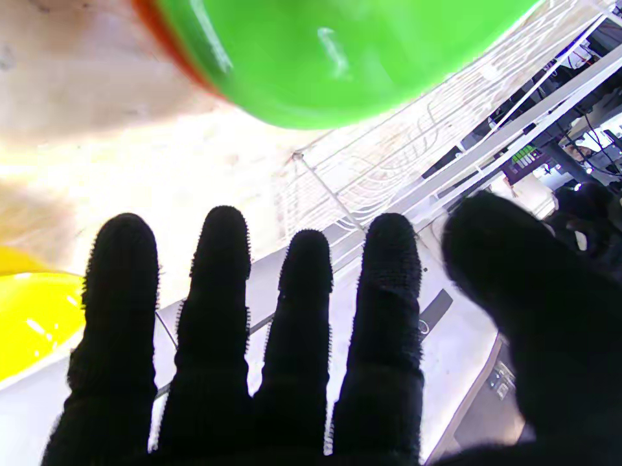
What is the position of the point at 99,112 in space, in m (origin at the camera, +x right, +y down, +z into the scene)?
(-0.092, -0.052, 0.146)

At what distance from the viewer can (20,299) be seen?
0.564 ft

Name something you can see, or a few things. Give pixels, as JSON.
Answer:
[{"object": "orange bowl", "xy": [167, 39]}]

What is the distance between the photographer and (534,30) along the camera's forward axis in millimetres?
446

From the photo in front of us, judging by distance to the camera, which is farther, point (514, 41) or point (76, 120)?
point (514, 41)

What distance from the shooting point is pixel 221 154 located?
0.780ft

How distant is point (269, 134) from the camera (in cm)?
25.8

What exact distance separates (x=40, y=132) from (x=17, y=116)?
1.2 cm

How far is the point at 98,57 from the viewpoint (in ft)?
0.41

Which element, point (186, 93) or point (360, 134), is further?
point (360, 134)

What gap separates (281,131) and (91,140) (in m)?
0.14

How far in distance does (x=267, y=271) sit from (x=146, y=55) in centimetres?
49.1

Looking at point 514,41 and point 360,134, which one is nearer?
point 360,134

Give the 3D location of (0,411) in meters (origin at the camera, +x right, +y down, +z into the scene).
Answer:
(-0.319, 0.185, 0.336)

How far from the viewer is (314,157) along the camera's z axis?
35.2cm

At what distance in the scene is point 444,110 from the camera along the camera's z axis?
50.7cm

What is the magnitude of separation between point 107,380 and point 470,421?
2.532 ft

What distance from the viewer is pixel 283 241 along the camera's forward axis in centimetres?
56.6
